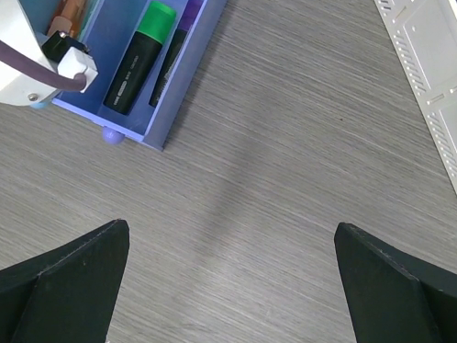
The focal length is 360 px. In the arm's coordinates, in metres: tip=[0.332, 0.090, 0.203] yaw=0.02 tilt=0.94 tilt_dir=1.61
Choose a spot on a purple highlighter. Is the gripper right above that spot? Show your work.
Purple highlighter: pixel (193, 0)
Going straight down, the gripper lands at: (237, 219)
Offset right in the picture ≈ -0.041 m
Offset up in the picture ≈ 0.197 m
Picture right, in the arm's axes = (cos(yaw), sin(yaw)) = (cos(0.02), sin(0.02)) = (1.000, 0.020)
Picture up, in the arm's axes = (-sin(yaw), cos(yaw)) = (-0.020, 1.000)
Move = offset right × picture right + offset up × picture up = -0.041 × (1.000, 0.020) + 0.197 × (-0.020, 1.000) = (-0.045, 0.196) m
New position = tip + move = (0.332, 0.090) + (-0.045, 0.196) = (0.287, 0.286) m
Length of the move = √((-0.045)² + 0.196²) = 0.201 m
Lined up (within 0.02 m)? 0.201 ≥ 0.02, so no
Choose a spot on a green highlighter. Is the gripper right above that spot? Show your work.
Green highlighter: pixel (156, 25)
Going straight down, the gripper lands at: (237, 219)
Offset right in the picture ≈ -0.074 m
Offset up in the picture ≈ 0.174 m
Picture right, in the arm's axes = (cos(yaw), sin(yaw)) = (cos(0.02), sin(0.02)) = (1.000, 0.020)
Picture up, in the arm's axes = (-sin(yaw), cos(yaw)) = (-0.020, 1.000)
Move = offset right × picture right + offset up × picture up = -0.074 × (1.000, 0.020) + 0.174 × (-0.020, 1.000) = (-0.077, 0.173) m
New position = tip + move = (0.332, 0.090) + (-0.077, 0.173) = (0.255, 0.263) m
Length of the move = √((-0.077)² + 0.173²) = 0.189 m
Lined up (within 0.02 m)? 0.189 ≥ 0.02, so no
